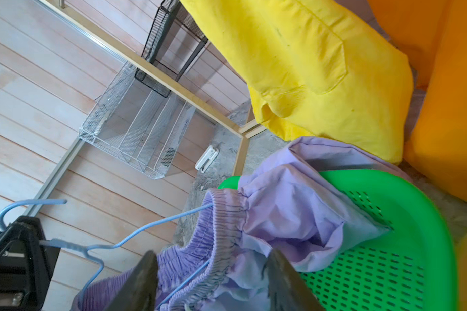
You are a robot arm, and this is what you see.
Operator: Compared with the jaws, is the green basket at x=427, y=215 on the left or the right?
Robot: Right.
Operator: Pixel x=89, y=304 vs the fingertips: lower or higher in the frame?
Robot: Lower.
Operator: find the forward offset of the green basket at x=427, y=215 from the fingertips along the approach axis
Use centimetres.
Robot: 6.7 cm.
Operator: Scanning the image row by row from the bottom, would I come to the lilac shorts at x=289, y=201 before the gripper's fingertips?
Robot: No.
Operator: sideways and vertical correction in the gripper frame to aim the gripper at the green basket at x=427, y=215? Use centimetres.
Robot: 16.3 cm right / 4.0 cm down.
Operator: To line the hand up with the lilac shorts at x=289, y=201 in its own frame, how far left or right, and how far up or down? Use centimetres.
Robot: 8.3 cm right / 8.7 cm down.
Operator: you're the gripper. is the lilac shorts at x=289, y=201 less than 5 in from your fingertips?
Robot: No.
